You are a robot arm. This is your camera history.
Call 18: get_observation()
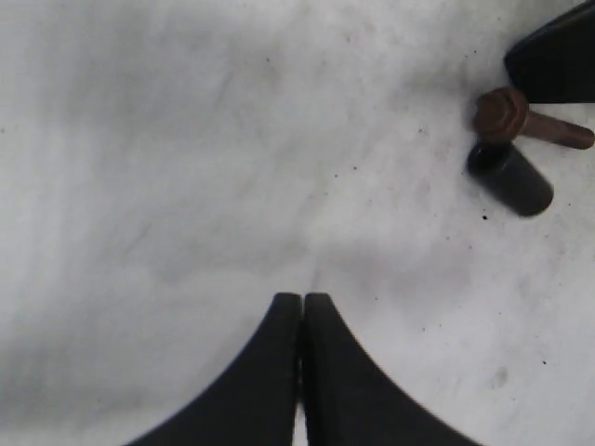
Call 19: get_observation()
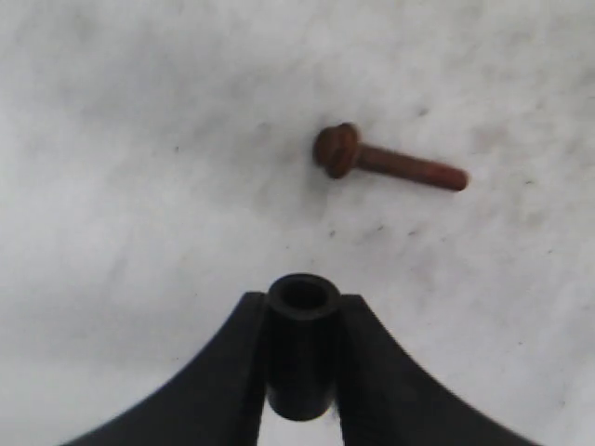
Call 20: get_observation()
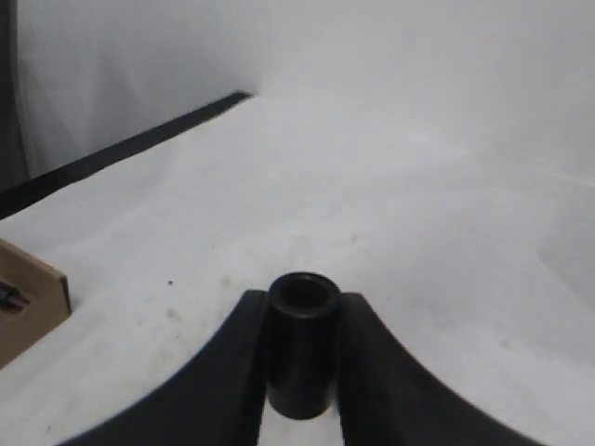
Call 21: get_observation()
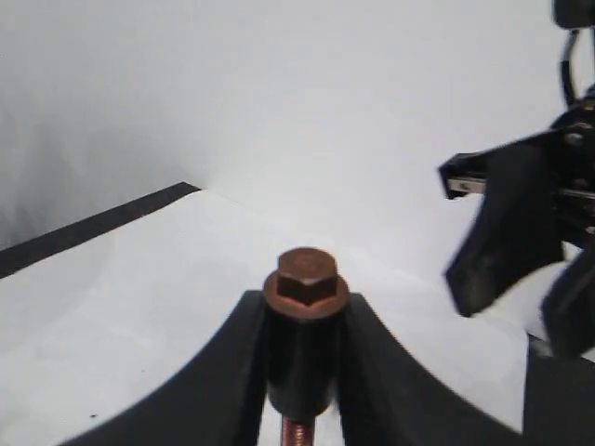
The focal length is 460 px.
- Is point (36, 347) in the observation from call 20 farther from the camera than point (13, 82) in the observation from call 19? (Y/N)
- Y
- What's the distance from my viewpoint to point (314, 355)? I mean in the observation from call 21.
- approximately 10.7 cm
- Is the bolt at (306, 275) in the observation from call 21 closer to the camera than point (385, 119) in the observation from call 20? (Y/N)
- Y
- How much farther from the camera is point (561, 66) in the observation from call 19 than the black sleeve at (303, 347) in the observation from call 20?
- 10.6 cm
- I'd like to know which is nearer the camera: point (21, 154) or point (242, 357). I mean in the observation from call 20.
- point (242, 357)
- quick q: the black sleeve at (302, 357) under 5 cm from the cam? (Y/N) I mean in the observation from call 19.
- N
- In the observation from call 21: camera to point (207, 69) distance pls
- approximately 77.7 cm
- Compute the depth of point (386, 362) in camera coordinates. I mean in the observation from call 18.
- approximately 17.8 cm
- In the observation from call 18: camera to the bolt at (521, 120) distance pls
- approximately 16.8 cm
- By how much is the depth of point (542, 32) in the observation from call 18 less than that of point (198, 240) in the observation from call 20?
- 29.5 cm
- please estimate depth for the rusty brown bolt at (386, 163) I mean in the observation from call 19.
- approximately 17.6 cm
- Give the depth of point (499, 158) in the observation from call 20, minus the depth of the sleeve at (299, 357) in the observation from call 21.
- 54.9 cm
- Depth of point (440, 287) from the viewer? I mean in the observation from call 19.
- approximately 21.5 cm
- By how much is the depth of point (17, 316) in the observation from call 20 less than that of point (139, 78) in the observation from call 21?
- 50.6 cm
